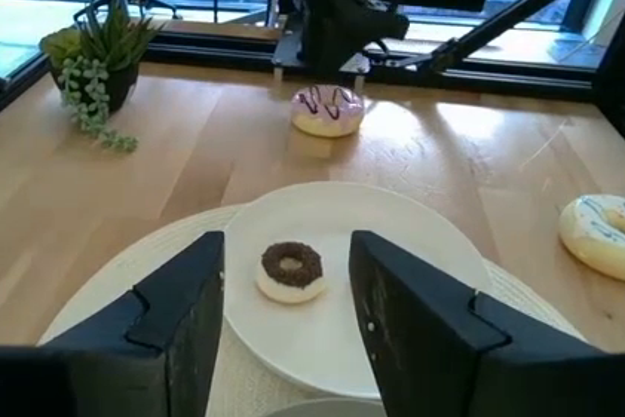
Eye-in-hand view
For the mini brown donut seen at [291, 284] to reach the grey plate seen at [334, 411], which vertical direction in the image does it need to move?
A) up
B) down
Answer:
B
Which horizontal direction, as seen in the wrist camera image, should the grey plate seen at [334, 411] be moved so it's aligned with the gripper?
A) right
B) left
Answer:
B
